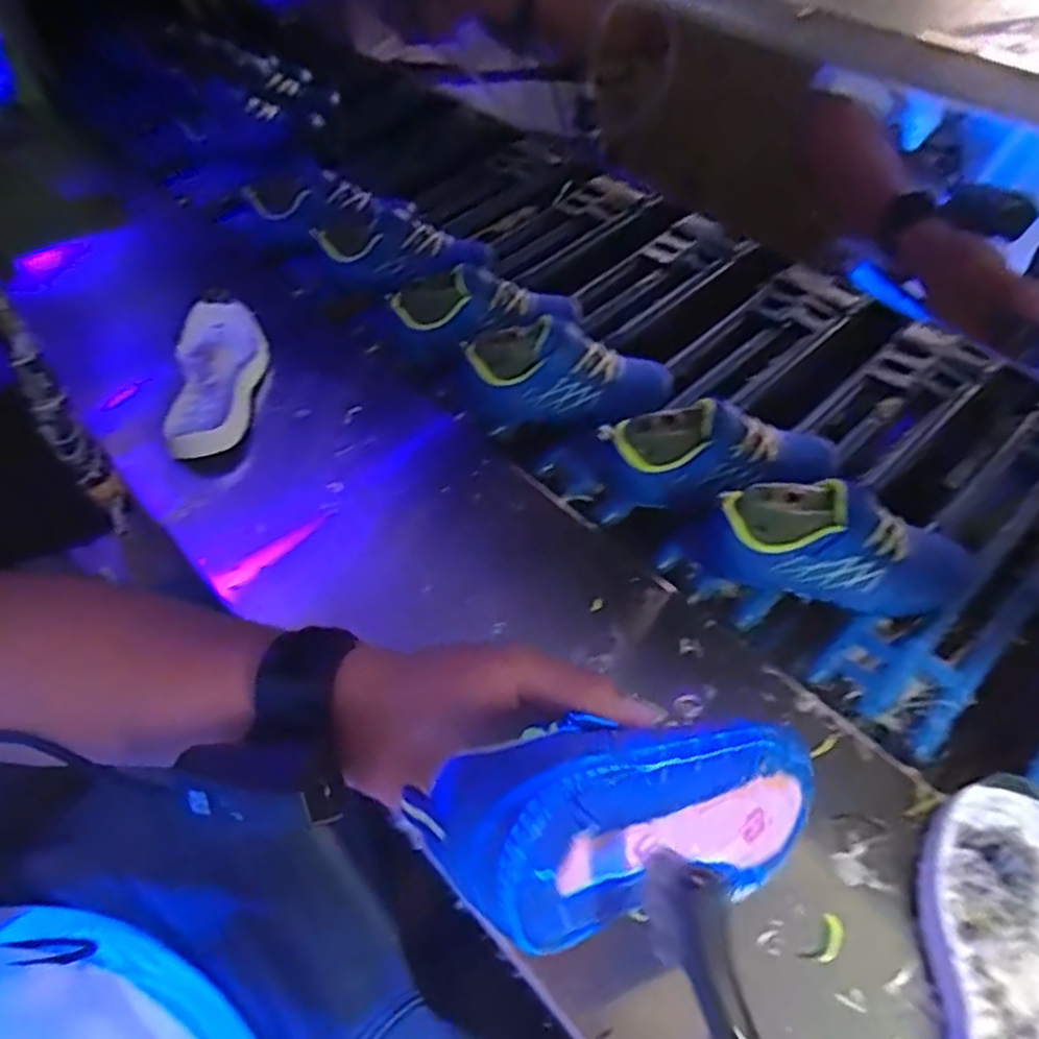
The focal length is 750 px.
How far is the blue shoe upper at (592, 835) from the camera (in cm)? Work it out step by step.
Opposite edges: (435, 866), (810, 755)
Actual size ≈ 14.4 cm
Apparent size = sqrt((810 - 435)^2 + (866 - 755)^2) = 391 px
Depth = focal length * actual size / apparent size = 750 * 14.4 / 391 = 27.6 cm
